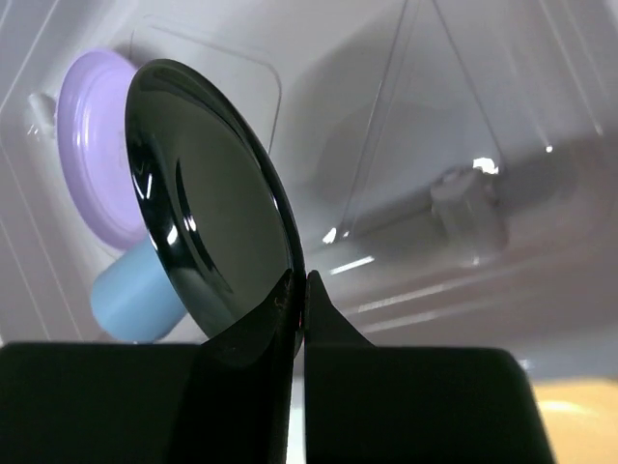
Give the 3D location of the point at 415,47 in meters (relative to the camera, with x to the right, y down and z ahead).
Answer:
(0.059, -0.108, 0.224)

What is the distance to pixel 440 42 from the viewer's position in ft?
0.710

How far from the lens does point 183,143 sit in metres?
0.178

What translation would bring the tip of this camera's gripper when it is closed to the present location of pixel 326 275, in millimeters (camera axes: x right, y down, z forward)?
(13, 16, 146)

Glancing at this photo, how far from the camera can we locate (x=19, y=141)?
48.2cm

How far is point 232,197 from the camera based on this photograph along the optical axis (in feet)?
0.576

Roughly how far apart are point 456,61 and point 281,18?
13.0 cm

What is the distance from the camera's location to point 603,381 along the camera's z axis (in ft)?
0.650

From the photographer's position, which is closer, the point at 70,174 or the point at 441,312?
the point at 441,312

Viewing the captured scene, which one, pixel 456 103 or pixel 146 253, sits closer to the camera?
pixel 456 103

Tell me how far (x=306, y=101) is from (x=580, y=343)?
229 millimetres

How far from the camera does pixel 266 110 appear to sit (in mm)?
293

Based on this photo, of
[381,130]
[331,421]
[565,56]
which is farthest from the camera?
[381,130]

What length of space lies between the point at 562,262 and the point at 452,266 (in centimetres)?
6.0

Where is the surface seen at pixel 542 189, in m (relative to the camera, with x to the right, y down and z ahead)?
(0.120, -0.021, 0.201)

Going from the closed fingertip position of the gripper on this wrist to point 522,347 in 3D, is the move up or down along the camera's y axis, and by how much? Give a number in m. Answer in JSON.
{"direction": "down", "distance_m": 0.053}

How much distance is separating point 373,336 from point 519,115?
179 millimetres

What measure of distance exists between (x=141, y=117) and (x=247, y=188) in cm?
7.1

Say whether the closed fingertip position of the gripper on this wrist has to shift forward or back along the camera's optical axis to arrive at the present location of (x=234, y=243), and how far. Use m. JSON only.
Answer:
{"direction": "forward", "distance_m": 0.040}

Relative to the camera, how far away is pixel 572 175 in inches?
7.53

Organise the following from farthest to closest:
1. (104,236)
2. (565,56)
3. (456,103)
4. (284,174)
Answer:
(104,236), (284,174), (456,103), (565,56)

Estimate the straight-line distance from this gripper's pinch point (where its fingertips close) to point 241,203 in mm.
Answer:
48

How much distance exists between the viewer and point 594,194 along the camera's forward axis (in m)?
0.192

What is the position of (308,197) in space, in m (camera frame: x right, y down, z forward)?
(-0.007, -0.024, 0.289)

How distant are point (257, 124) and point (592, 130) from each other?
0.219 m

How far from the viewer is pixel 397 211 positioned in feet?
0.831

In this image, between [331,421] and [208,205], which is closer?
[331,421]
